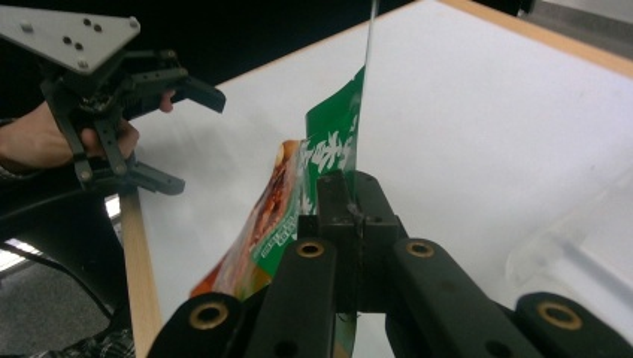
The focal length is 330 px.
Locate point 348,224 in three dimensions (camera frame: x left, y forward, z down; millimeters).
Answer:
(-8, 80, 11)

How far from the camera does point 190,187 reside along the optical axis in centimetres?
33.9

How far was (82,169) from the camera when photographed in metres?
0.24

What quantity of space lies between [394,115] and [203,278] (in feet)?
0.82

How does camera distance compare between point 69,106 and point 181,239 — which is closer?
point 69,106

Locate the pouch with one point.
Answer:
(317, 169)

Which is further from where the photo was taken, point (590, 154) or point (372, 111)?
point (372, 111)

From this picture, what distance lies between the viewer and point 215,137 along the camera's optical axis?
382 millimetres

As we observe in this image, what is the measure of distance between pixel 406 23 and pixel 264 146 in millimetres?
296

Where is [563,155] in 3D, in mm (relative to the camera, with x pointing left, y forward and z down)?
(-224, 291, -21)

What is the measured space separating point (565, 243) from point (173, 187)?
303 mm

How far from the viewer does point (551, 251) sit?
0.24 meters

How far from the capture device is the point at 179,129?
403mm

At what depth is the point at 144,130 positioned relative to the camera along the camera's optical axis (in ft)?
1.35

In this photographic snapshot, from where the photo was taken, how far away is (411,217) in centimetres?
27.4

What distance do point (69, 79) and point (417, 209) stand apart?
284 millimetres

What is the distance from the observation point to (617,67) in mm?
369
